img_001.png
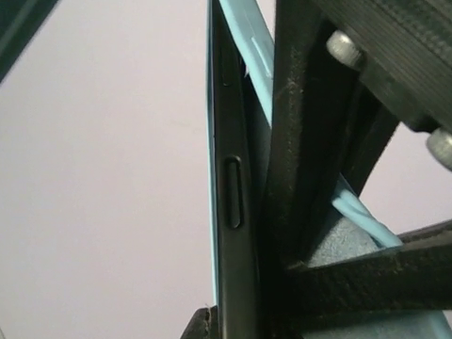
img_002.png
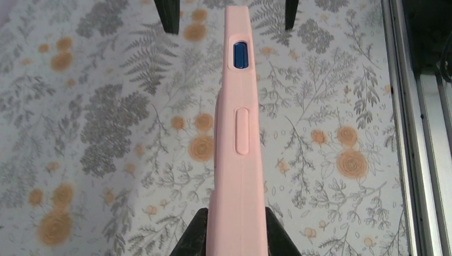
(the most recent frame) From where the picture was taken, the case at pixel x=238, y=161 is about 3 inches away.
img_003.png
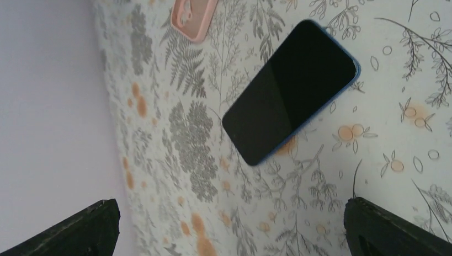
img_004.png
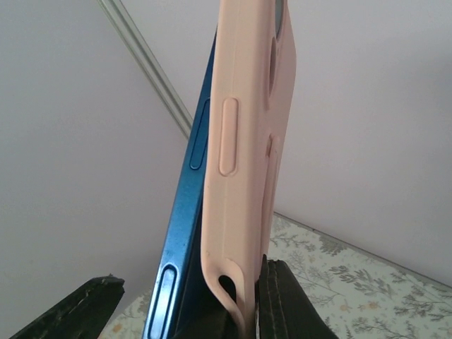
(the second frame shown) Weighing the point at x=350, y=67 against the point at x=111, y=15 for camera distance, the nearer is the point at x=350, y=67.
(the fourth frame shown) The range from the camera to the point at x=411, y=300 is 15 inches.
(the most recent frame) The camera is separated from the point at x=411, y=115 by 11 inches.
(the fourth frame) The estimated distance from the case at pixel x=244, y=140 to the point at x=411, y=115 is 11 inches.
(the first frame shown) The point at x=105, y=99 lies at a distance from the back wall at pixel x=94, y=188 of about 5 inches.
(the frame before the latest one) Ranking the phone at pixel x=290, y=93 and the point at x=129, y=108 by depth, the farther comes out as the point at x=129, y=108.
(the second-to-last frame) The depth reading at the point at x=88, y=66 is 23 inches.
